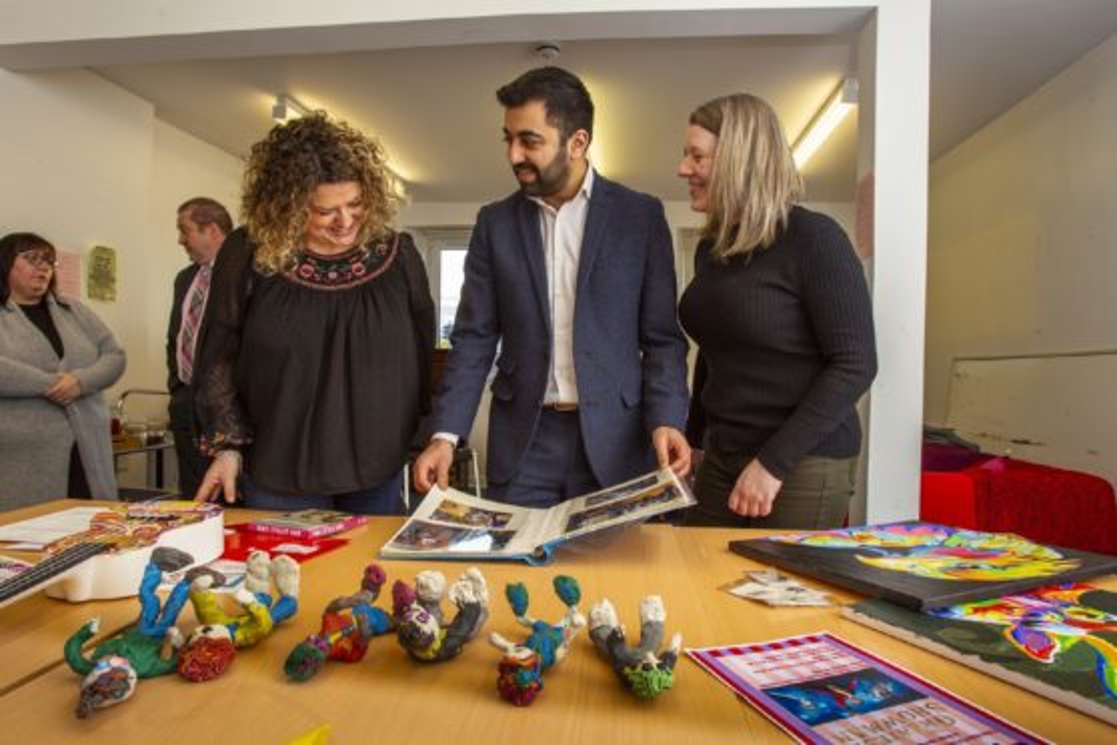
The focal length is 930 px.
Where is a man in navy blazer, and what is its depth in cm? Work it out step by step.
Pixel: (563, 319)
Edges: (563, 71), (563, 499)
Size in the image = 499 - 71 = 428 px
True size ~ 95.0 cm
Depth = focal length * true size / size in the image = 930 * 95.0 / 428 = 206.4 cm
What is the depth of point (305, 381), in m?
1.975
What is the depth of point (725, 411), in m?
2.056
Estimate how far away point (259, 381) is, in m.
1.994
